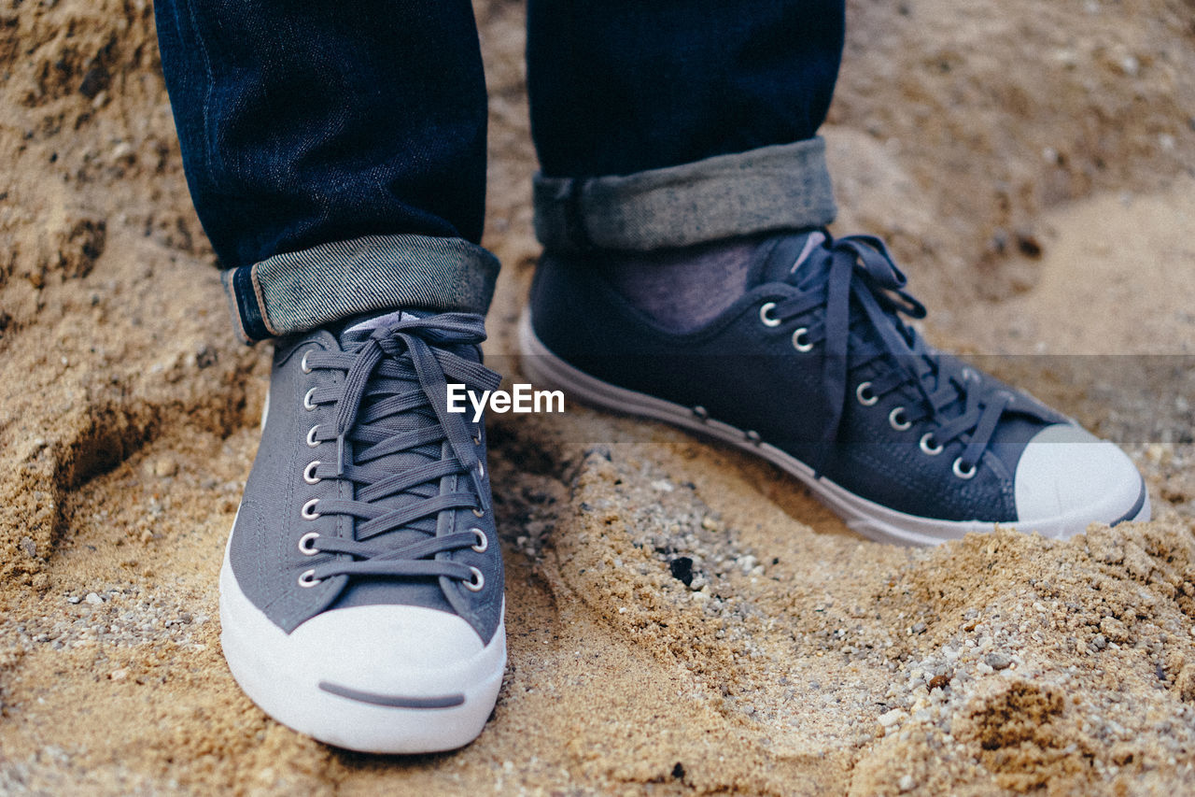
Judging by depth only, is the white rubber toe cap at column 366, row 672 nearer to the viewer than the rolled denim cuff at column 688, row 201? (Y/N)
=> Y
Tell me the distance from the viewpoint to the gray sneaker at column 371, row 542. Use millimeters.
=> About 367 millimeters
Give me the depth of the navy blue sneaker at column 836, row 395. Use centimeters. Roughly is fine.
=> About 47 centimeters
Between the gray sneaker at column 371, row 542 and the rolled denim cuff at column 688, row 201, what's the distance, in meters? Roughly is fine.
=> About 0.22 meters
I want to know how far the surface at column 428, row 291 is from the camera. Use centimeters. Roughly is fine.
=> About 42 centimeters
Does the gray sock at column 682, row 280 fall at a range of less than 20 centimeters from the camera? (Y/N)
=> N
